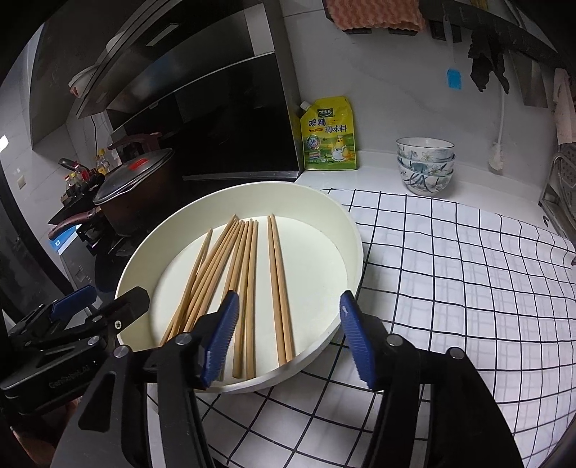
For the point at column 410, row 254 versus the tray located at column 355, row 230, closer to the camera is the tray located at column 355, row 230.
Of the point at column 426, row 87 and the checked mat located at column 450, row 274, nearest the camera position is the checked mat located at column 450, row 274.
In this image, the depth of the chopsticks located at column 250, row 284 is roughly 25 cm.
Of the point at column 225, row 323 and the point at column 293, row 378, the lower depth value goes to the point at column 225, row 323.
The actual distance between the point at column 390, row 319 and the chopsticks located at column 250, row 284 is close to 16 cm.
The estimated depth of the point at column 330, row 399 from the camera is 16 cm.
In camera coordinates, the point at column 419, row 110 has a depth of 35 cm.
